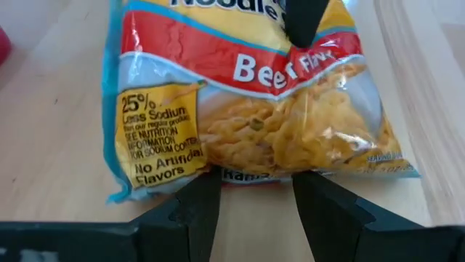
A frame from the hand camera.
Q1. What is the vertical displacement of the noodle packet at 252,105 from the gripper axis in the gripper's frame (centimeters)?
A1. Up: 3.5 centimeters.

Q2. Lateral shift needed to align the end effector with the noodle packet at 252,105 (centimeters)?
A2. Left: 0.3 centimeters.

